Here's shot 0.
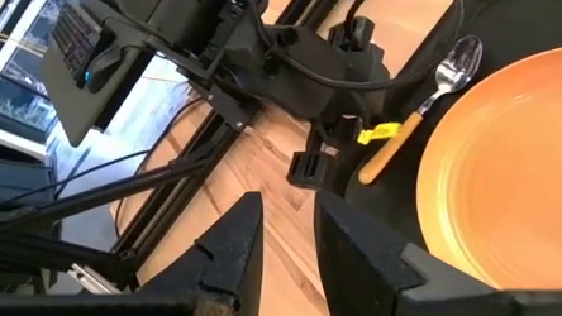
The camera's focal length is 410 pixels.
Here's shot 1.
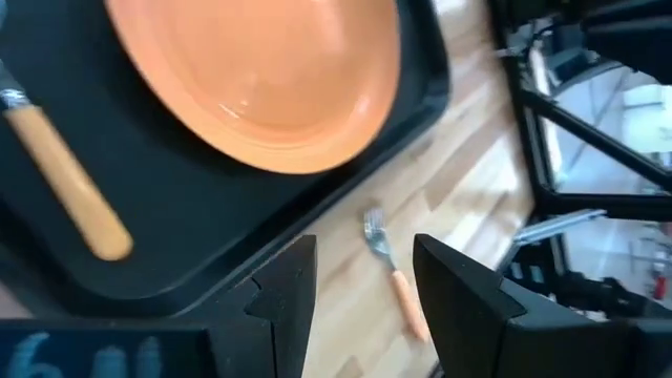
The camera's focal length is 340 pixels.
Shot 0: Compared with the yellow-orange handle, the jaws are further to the left in the image.
